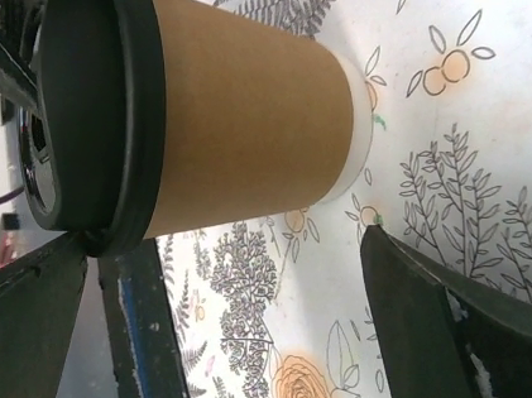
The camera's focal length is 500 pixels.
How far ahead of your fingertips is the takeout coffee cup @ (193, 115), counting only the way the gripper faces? 11 millimeters
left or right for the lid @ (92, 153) left
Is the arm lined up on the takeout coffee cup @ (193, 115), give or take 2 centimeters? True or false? false
